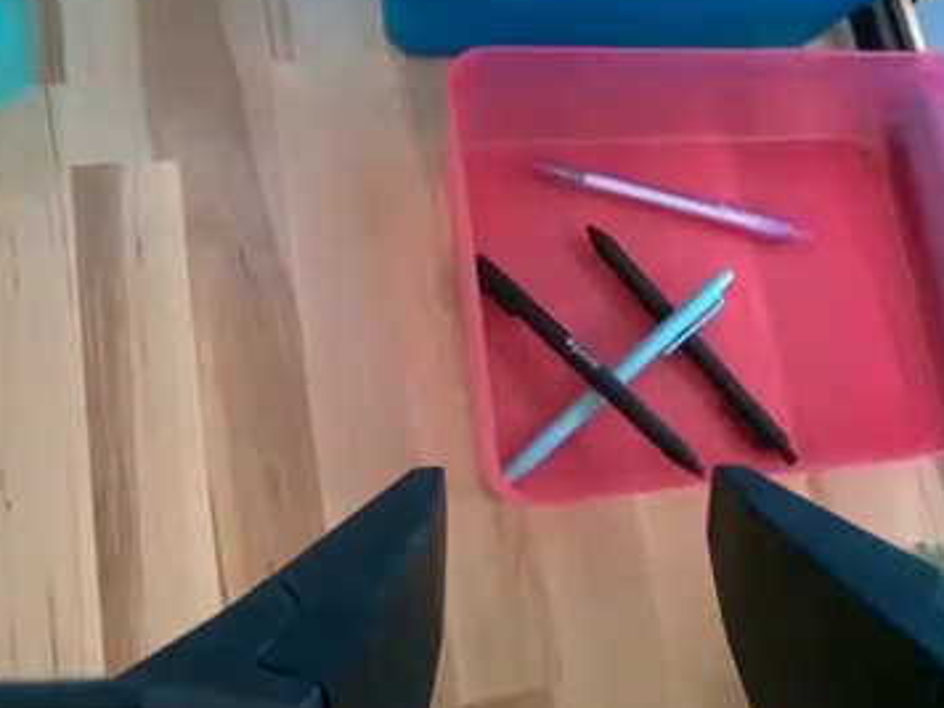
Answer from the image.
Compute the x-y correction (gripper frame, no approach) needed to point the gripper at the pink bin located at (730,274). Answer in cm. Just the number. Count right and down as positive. (9.2, 5.0)
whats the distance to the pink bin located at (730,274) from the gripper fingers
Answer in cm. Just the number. 31.1
